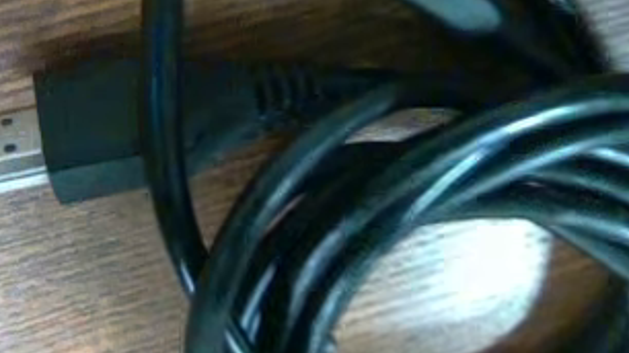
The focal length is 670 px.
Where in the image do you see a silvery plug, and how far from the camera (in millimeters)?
(3,148), 93 millimeters

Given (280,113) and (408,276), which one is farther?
(408,276)

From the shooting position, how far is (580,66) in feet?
0.39

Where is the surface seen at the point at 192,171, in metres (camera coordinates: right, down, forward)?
(-0.019, -0.001, 0.100)

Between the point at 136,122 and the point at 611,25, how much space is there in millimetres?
87

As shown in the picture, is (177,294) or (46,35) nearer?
(46,35)

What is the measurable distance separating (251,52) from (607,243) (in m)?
0.07

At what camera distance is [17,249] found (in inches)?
4.63

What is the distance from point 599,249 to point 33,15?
0.333ft

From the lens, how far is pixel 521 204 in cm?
10.9

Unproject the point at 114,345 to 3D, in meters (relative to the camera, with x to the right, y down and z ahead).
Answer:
(-0.040, 0.034, 0.130)

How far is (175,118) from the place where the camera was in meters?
0.09

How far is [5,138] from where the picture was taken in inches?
3.71

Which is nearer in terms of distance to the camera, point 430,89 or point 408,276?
point 430,89

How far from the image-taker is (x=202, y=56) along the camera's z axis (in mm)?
110

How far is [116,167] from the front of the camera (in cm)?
9.3

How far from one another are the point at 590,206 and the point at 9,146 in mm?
92

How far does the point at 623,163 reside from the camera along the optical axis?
0.11m
